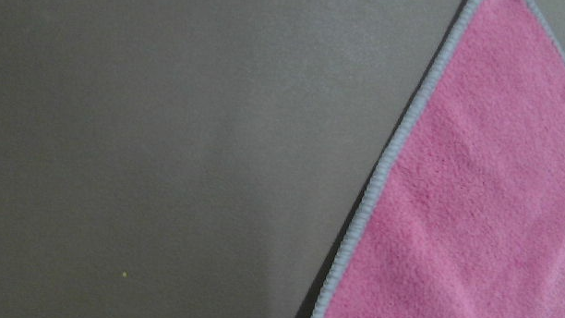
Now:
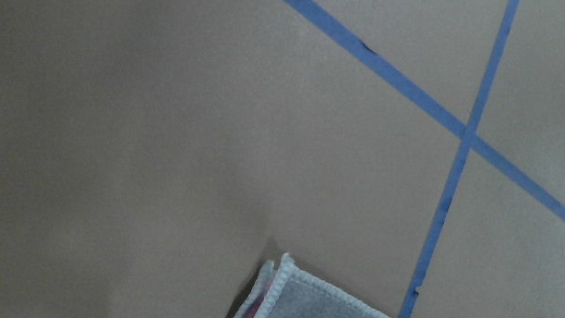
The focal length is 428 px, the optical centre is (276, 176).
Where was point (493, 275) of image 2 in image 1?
out of view
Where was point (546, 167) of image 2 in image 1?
out of view
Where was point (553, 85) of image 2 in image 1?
out of view
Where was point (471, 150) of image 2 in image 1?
out of view
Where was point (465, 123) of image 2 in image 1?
out of view
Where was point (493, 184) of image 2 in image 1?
out of view
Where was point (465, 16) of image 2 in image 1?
out of view
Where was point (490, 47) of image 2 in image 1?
out of view
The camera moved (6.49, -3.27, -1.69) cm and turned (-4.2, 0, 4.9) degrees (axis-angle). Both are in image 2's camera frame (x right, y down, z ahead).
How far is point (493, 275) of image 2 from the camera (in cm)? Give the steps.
Same point in image 1: out of view, so can't triangulate
Estimated depth: about 29.8 cm
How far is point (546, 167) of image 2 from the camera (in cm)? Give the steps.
Same point in image 1: out of view, so can't triangulate
Estimated depth: about 32.2 cm
